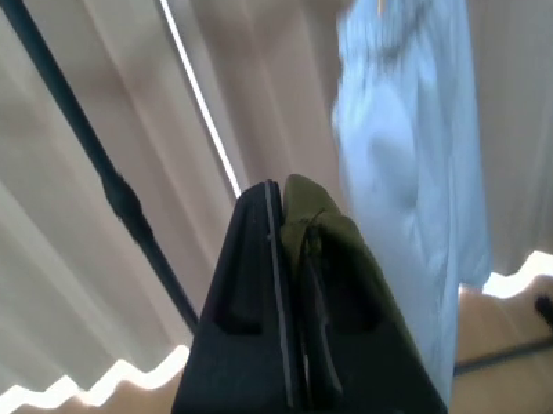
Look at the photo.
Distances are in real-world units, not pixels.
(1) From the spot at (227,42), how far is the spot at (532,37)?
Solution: 0.469 m
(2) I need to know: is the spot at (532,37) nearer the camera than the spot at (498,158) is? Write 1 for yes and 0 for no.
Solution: 1
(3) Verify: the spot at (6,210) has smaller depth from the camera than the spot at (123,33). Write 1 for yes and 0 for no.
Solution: 0
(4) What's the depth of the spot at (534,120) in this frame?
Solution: 0.806 m
